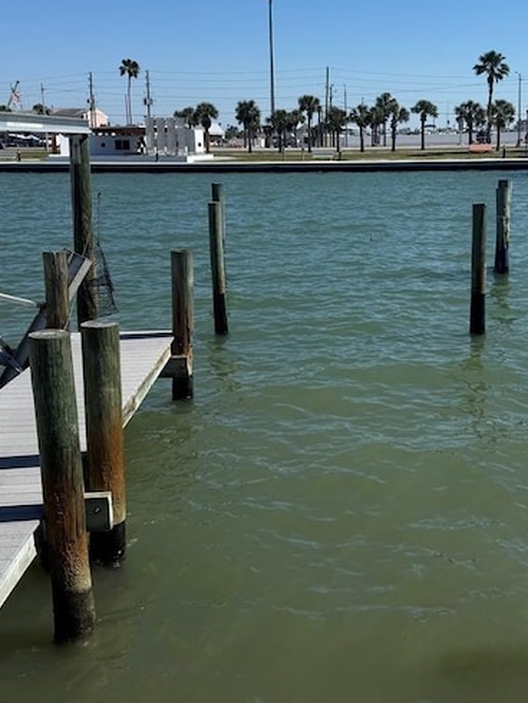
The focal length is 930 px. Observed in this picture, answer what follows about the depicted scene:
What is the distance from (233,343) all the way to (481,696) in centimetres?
1013

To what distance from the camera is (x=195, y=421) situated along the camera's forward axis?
1145 cm

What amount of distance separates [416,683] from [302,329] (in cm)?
1081

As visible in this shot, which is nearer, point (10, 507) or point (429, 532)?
point (10, 507)

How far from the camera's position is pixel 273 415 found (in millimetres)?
11554

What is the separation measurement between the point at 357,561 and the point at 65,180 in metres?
67.0

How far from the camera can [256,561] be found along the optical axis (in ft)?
25.7

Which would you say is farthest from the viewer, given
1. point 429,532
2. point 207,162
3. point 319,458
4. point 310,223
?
point 207,162

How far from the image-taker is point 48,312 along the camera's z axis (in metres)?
9.96

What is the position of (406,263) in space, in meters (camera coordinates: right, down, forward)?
(3.90, -2.41, 25.06)

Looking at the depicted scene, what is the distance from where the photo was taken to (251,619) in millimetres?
6958

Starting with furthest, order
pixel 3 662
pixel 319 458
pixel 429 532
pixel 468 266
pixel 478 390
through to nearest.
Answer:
pixel 468 266 > pixel 478 390 > pixel 319 458 > pixel 429 532 > pixel 3 662

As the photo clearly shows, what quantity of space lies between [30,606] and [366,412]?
5486 millimetres

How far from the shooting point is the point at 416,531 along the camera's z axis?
8.31 m

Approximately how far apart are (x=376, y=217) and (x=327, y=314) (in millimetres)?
22241

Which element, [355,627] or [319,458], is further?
[319,458]

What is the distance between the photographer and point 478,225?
16258mm

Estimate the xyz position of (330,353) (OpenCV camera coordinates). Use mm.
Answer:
(1061, 31, 14668)

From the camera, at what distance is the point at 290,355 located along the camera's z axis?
14673 mm

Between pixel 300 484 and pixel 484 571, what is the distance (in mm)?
2326

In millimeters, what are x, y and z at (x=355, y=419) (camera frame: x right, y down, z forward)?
(1110, 825, 11262)

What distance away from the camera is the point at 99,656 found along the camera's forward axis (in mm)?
6443

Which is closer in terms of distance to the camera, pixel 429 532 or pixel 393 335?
pixel 429 532
